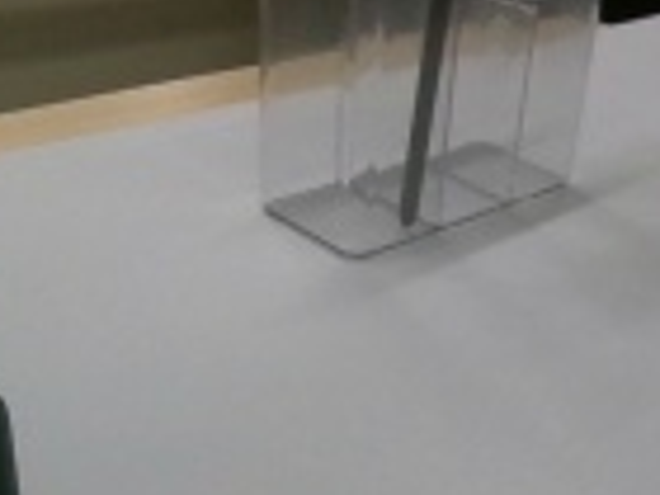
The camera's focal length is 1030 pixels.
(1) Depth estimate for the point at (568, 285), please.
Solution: approximately 36.1 cm
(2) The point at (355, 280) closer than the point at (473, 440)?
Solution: no
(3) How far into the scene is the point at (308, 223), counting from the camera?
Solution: approximately 38.5 cm
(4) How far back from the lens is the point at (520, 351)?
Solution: approximately 32.1 cm
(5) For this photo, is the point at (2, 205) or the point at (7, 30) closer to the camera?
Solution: the point at (2, 205)
